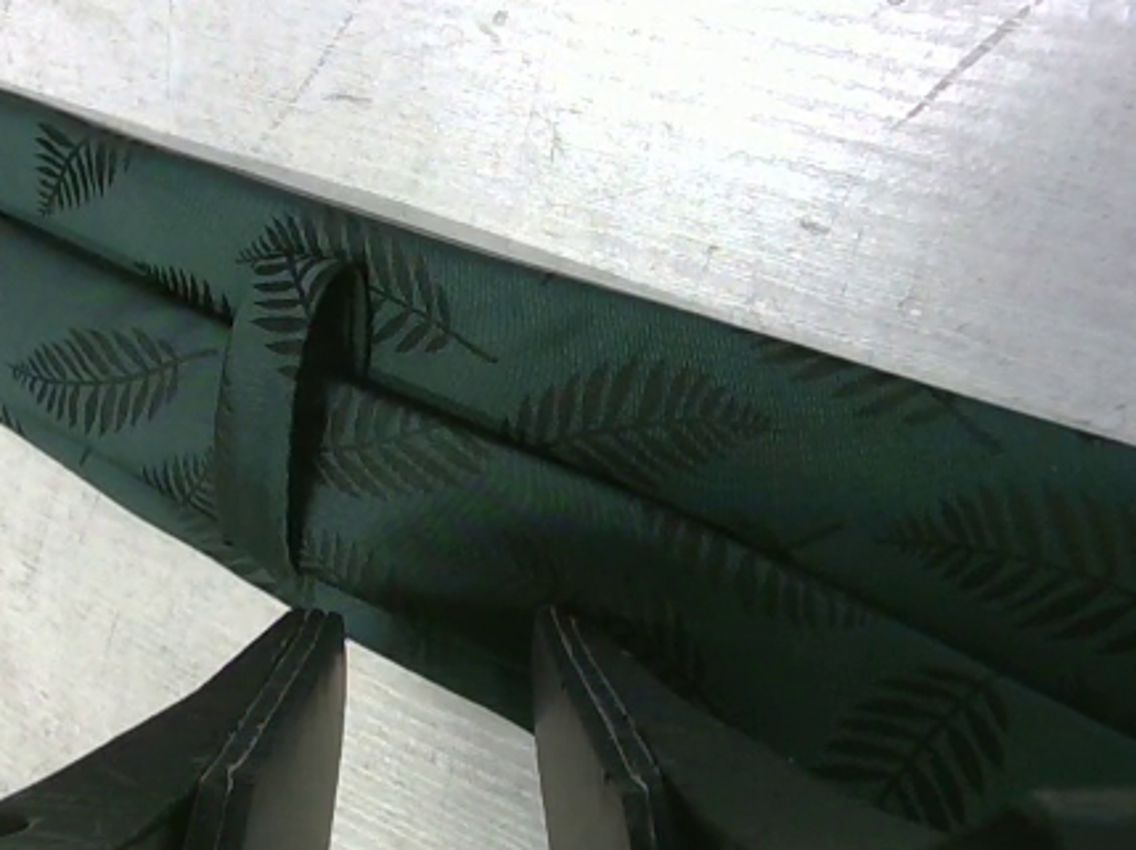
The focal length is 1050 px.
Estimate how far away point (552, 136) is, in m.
0.14
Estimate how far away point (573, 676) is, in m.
0.12
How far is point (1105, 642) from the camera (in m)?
0.12
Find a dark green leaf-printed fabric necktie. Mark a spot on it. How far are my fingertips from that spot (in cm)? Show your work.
Where the fingertips would meet: pixel (418, 620), depth: about 14.9 cm
Dark green leaf-printed fabric necktie: pixel (954, 599), depth: about 12.2 cm
Forward = object depth - fingertip depth = 12.2 - 14.9 = -2.7 cm
Right of the fingertips: about 6.4 cm
Down from the fingertips: about -0.6 cm
Distance = sqrt(forward^2 + right^2 + down^2) = sqrt((-2.7)^2 + 6.4^2 + (-0.6)^2) = 7.0 cm
